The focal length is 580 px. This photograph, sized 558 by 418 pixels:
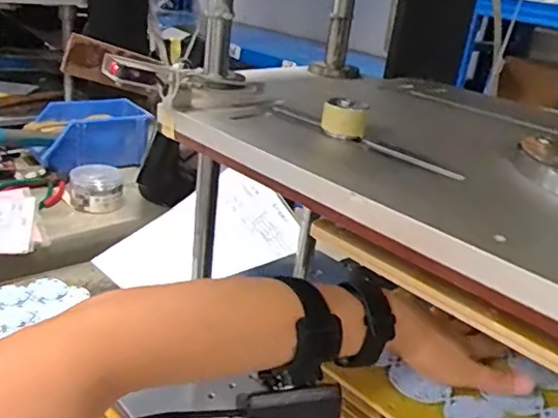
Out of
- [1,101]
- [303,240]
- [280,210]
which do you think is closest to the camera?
[303,240]

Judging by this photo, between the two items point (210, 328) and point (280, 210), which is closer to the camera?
point (210, 328)

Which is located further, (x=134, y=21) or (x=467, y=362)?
(x=134, y=21)

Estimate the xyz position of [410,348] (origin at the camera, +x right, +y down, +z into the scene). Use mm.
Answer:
(96, 102, 432)

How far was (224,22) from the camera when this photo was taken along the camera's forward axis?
0.556 m

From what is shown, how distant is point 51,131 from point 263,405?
0.969 m

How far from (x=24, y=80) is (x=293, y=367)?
1.370 metres

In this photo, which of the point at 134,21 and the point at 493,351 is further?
the point at 134,21

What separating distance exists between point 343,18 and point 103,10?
1039 mm

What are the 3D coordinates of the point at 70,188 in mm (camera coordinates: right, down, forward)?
(-396, -38, 1079)

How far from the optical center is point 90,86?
1406 millimetres

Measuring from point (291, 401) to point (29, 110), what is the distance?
117.5cm

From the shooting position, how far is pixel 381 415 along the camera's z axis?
17.43 inches

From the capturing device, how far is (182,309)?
1.147 ft

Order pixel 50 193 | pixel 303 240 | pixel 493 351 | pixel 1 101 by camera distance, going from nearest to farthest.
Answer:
pixel 493 351, pixel 303 240, pixel 50 193, pixel 1 101

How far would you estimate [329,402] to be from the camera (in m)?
0.411

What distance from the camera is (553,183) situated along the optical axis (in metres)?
0.410

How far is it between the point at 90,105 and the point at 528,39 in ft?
5.015

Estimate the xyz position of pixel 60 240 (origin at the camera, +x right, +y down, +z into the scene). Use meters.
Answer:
(-0.373, 0.054, 0.967)

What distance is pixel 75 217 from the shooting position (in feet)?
3.369

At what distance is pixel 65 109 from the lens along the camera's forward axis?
127.5cm

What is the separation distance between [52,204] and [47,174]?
0.350 feet

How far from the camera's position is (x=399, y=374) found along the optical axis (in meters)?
0.469
